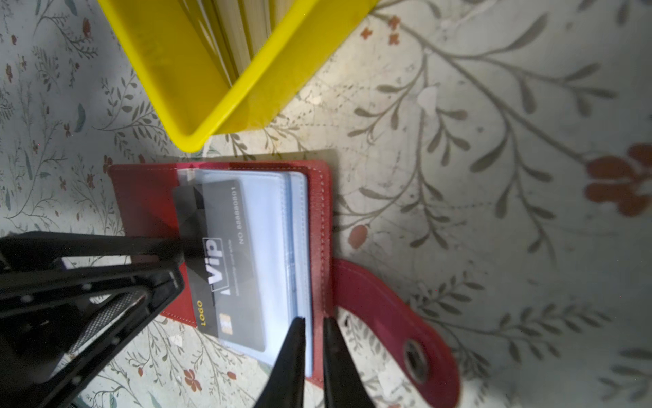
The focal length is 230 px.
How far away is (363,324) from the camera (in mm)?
104

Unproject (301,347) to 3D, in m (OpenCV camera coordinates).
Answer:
(-0.005, 0.046, 0.077)

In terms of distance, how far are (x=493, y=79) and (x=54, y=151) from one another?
0.343m

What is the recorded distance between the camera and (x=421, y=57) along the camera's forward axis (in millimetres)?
79

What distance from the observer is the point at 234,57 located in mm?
110

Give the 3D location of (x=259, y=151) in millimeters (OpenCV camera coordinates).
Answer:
(-28, -23, 114)

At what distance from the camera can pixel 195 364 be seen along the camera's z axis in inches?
6.62

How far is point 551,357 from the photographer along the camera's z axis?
0.075 meters

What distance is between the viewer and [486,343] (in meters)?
0.083

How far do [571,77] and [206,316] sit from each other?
0.175m

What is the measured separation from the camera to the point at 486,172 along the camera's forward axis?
0.076 m

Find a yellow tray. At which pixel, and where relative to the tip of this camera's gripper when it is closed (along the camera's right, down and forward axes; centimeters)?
(166,71), offset (-5.9, -9.8, -0.6)

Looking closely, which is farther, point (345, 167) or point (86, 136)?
point (86, 136)

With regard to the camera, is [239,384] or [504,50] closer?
[504,50]

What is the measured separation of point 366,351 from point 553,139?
10.1 centimetres

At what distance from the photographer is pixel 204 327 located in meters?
0.131

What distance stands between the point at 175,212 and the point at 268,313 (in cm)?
6.9

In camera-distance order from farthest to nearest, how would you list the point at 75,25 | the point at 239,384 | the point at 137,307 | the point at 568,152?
the point at 75,25
the point at 239,384
the point at 137,307
the point at 568,152
